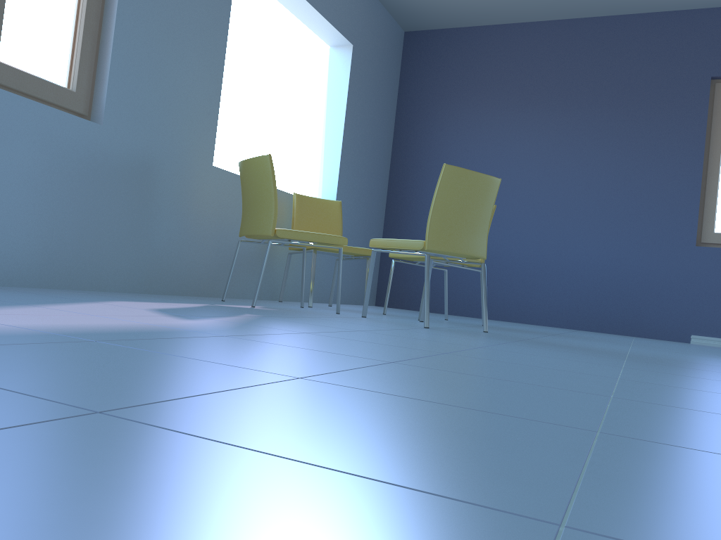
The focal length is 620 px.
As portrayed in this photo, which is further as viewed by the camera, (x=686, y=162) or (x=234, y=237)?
(x=686, y=162)

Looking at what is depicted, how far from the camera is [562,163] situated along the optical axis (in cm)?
500

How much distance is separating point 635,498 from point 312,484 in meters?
0.24

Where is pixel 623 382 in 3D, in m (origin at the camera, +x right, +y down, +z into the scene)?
(0.54, 0.23, 1.27)

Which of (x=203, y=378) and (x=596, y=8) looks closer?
(x=203, y=378)

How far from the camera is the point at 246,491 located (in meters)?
0.38

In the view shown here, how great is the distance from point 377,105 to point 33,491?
16.9ft

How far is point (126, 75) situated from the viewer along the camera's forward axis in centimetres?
277

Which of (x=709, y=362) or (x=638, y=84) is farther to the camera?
(x=638, y=84)

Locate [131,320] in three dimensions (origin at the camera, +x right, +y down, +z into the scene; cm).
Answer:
(-55, 12, 149)

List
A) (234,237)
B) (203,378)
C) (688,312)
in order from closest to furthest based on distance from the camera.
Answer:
(203,378)
(234,237)
(688,312)

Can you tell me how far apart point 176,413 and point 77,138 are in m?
2.33

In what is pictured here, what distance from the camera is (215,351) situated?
106 centimetres

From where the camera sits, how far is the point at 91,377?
2.30 feet

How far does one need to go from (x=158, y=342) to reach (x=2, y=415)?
24.1 inches

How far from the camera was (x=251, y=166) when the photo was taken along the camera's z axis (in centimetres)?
295

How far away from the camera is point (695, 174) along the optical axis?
4606mm

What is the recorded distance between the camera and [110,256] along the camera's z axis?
2.77m

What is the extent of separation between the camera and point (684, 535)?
15.3 inches

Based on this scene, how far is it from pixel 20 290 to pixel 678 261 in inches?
169

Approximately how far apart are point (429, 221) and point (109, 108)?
1.47 m

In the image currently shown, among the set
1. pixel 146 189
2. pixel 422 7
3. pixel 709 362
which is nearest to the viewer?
pixel 709 362

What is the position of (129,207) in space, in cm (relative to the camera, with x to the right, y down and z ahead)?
(-106, -29, 286)
